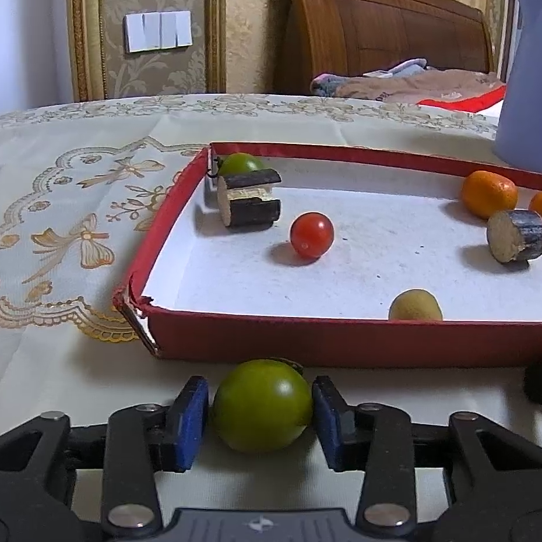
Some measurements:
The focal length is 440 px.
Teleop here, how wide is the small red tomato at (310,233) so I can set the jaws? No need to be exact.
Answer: 1 in
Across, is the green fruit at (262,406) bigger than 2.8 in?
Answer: Nope
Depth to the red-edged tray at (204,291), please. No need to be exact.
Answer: 9 in
